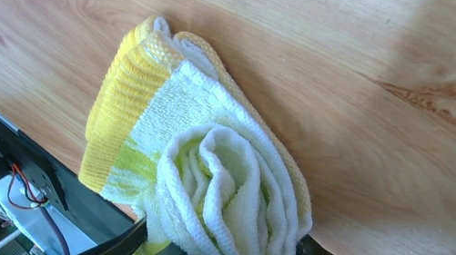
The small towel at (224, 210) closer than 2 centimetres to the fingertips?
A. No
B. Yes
A
